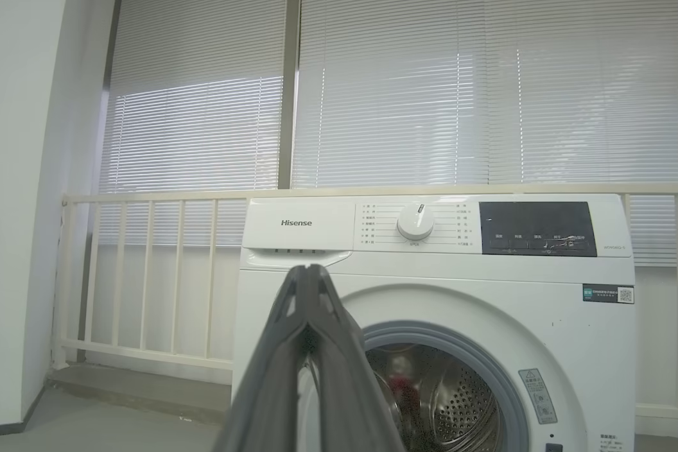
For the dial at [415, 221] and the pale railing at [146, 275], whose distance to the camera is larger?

the pale railing

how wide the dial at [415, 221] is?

0.054 meters

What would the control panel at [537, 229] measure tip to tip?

0.151 meters

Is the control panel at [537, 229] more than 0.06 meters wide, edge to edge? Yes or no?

yes

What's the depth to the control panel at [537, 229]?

0.450 meters

